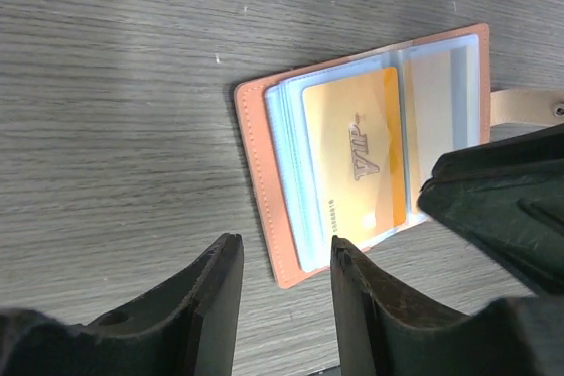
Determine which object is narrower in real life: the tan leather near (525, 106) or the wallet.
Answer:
the tan leather
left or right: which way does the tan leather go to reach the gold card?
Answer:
left
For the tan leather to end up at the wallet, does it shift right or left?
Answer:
left
